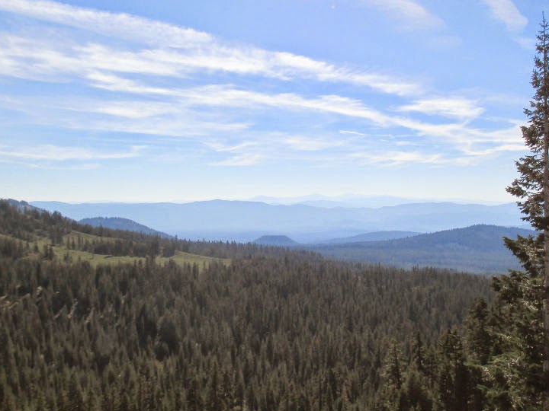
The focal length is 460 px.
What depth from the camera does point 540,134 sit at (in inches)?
778

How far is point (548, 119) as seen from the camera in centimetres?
1929

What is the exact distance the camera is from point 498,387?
21.3 meters

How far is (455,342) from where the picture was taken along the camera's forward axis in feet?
221

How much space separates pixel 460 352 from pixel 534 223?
4949 cm

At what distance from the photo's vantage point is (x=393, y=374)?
74.9 meters

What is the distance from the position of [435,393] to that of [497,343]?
174ft

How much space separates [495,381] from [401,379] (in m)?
59.4

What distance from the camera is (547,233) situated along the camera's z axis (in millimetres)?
19431

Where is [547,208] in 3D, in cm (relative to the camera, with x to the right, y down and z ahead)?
(1216, 14, 1949)

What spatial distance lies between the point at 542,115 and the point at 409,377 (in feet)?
212

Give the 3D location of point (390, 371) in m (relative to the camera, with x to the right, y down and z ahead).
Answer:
(19.11, 26.86, 74.75)

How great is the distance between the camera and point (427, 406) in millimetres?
73252

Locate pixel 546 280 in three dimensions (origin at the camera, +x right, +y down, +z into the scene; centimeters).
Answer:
(1187, 324, 1928)

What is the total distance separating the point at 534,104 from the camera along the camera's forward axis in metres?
19.7

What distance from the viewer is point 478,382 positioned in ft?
178
